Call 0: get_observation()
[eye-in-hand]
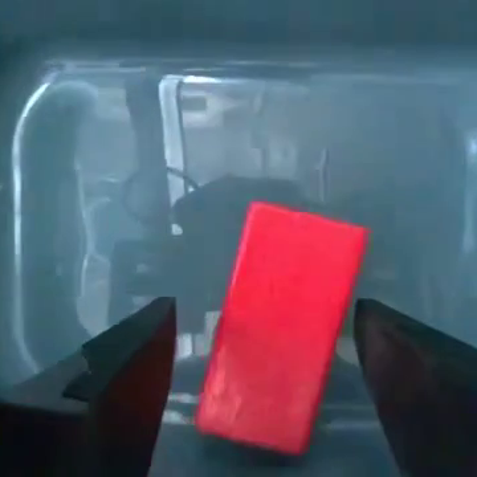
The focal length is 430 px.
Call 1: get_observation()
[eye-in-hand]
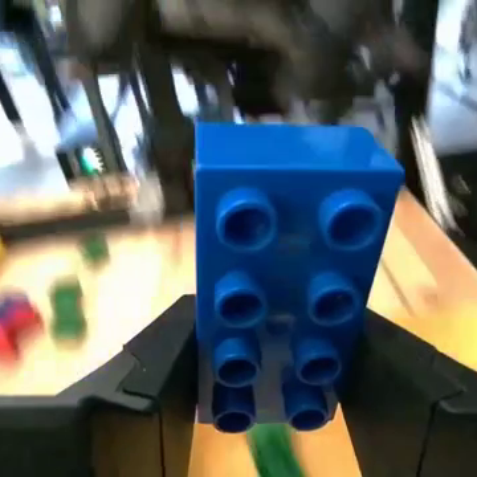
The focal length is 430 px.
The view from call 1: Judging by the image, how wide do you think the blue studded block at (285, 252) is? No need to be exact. 3 cm.
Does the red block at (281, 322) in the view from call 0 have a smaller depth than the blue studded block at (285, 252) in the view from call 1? No.
